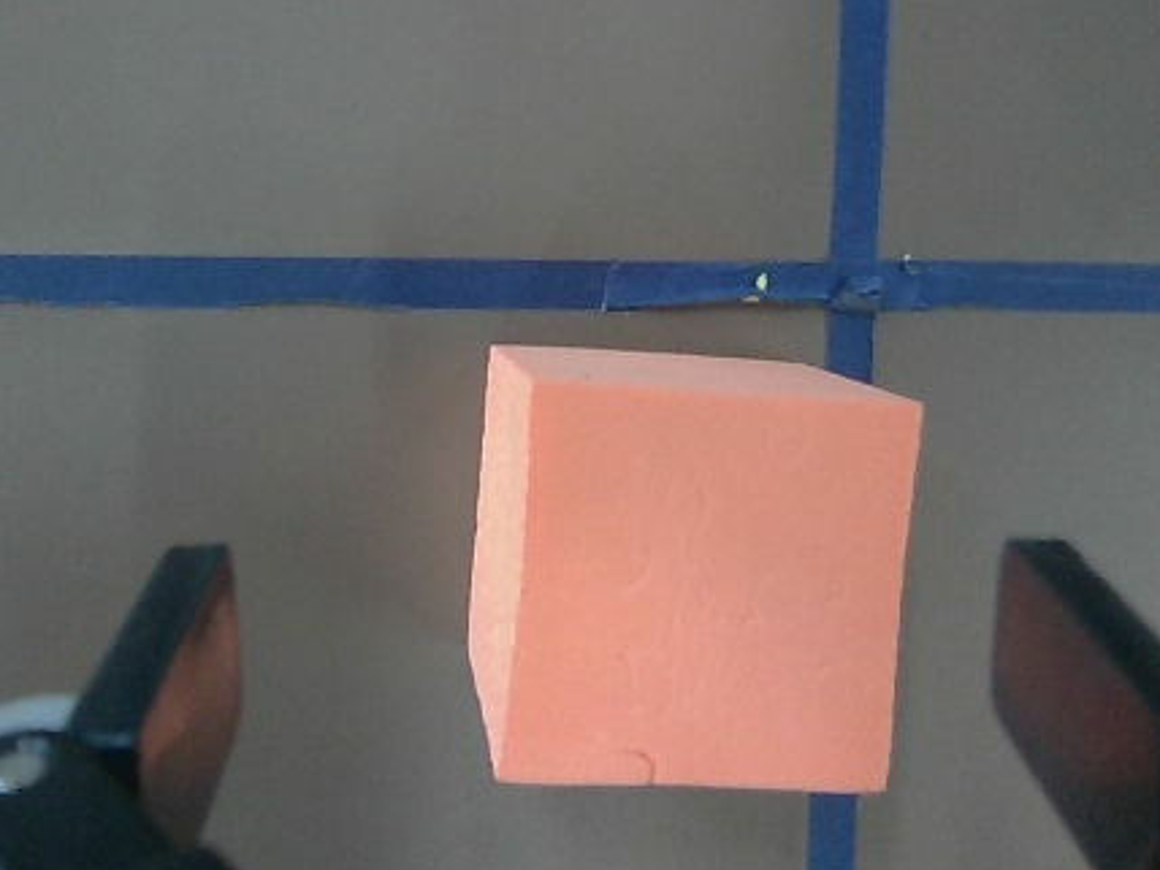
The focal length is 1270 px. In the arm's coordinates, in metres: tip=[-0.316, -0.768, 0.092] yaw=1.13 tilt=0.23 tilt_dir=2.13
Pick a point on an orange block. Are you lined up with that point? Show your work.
Orange block: pixel (695, 527)
Spot straight below the gripper: (576, 529)
Offset right in the image ≈ 0.018 m
Offset up in the image ≈ 0.000 m
Image right, in the arm's axes = (cos(yaw), sin(yaw)) = (cos(1.13), sin(1.13)) = (0.427, 0.904)
Image up, in the arm's axes = (-sin(yaw), cos(yaw)) = (-0.904, 0.427)
Move = offset right × image right + offset up × image up = 0.018 × (0.427, 0.904) + 0.000 × (-0.904, 0.427) = (0.008, 0.016) m
Target = tip + move = (-0.316, -0.768) + (0.008, 0.016) = (-0.308, -0.752) m
Length of the move = √(0.008² + 0.016²) = 0.018 m
Lined up (within 0.02 m)? 0.018 < 0.02, so yes
